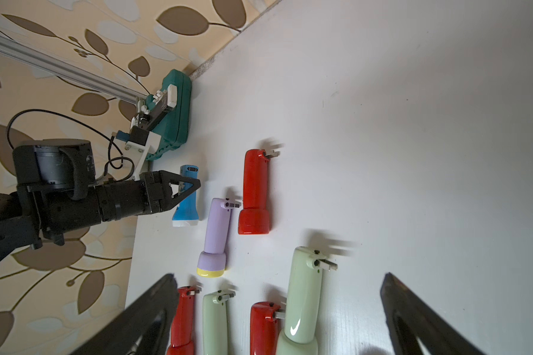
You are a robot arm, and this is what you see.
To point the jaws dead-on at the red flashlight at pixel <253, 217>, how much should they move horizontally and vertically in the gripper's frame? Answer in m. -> 0.038 m to the left, then 0.089 m down.
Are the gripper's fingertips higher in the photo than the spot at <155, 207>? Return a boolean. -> False.
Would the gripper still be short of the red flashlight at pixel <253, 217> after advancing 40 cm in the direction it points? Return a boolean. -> False
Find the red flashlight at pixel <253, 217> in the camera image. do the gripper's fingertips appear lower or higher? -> Lower.
